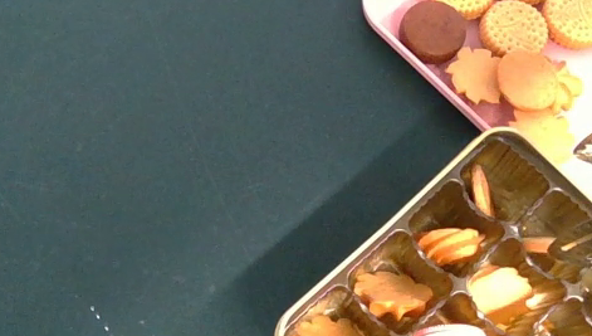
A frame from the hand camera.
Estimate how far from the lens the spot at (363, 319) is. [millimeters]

roughly 271 mm

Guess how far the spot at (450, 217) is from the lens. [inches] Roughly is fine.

roughly 12 in

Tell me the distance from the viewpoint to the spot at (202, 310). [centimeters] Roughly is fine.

roughly 31 cm

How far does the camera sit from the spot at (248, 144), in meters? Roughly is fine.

roughly 0.35 m

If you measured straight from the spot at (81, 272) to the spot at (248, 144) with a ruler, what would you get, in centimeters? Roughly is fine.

roughly 13 cm

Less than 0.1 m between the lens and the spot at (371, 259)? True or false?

false

